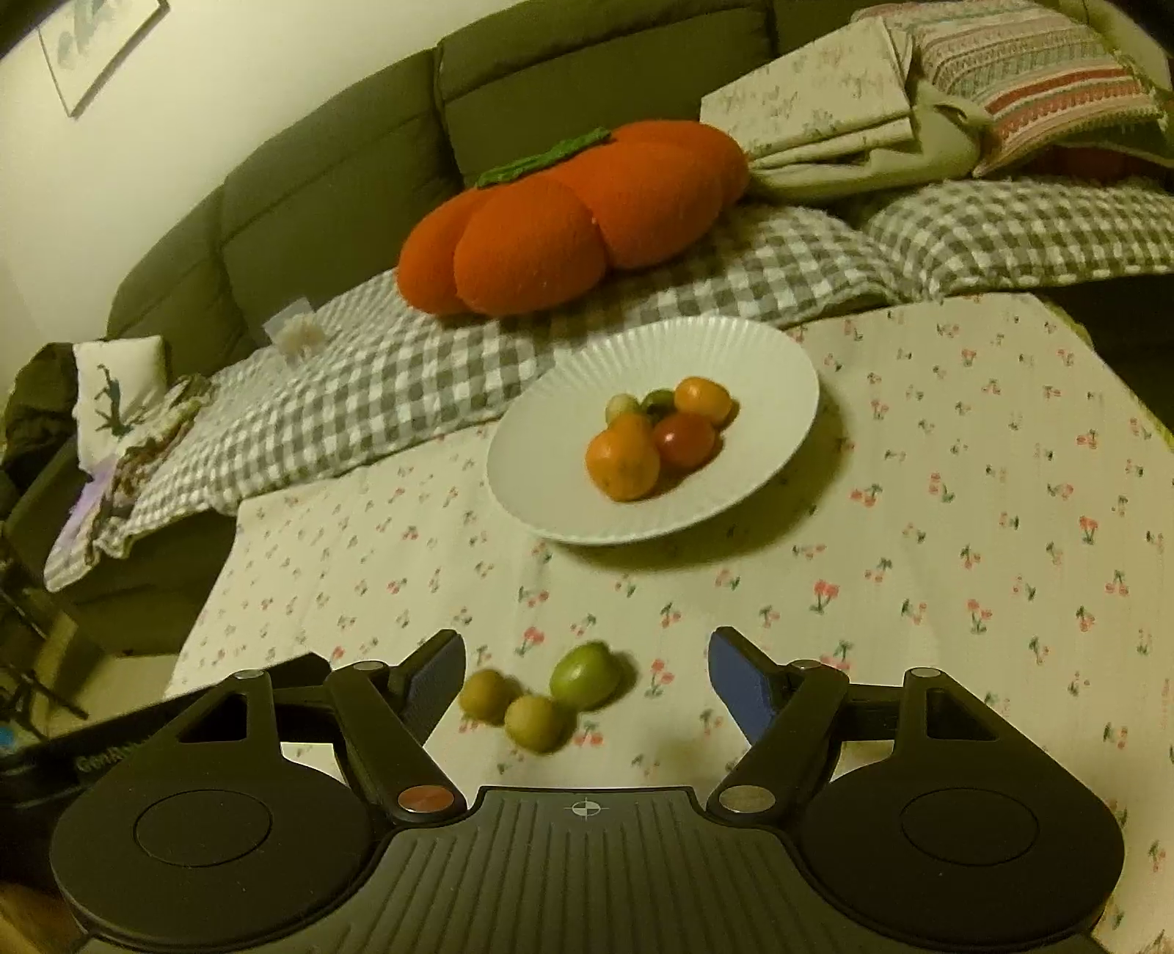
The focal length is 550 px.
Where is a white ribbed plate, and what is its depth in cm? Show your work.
Position in the image: (761, 368)
Edges: (487, 484), (817, 377)
Apparent span = √((817 - 487)² + (484 - 377)²) = 347 px
Real span ≈ 20.8 cm
Distance from the camera = focal length × real span / apparent span = 550 × 20.8 / 347 = 33.0 cm
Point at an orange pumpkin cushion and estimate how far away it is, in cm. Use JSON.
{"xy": [574, 221], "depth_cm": 38.4}
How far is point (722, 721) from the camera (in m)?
0.218
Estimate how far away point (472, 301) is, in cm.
42.3
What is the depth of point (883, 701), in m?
0.078
